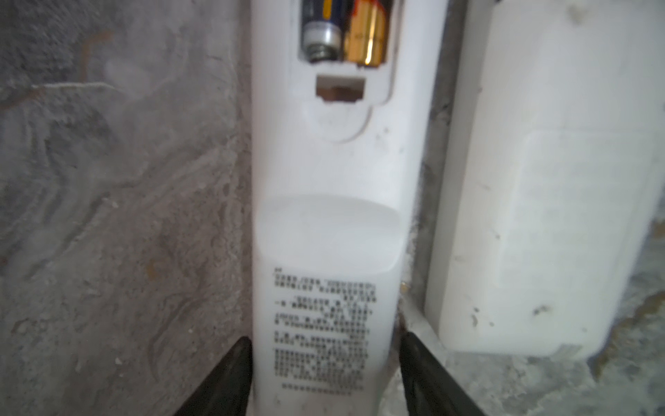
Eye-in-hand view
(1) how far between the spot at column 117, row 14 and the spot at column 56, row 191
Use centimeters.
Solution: 6.5 cm.
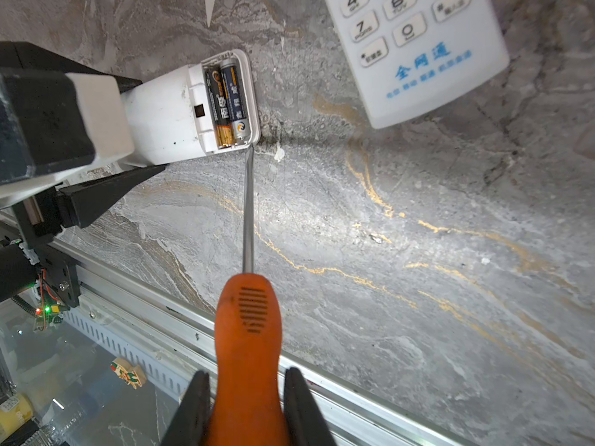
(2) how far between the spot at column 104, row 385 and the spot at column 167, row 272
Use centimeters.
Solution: 27.6 cm.
